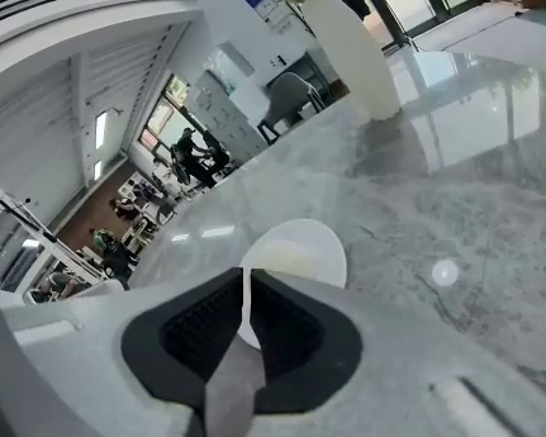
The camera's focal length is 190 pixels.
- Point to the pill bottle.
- I don't see any pill bottle in this image.
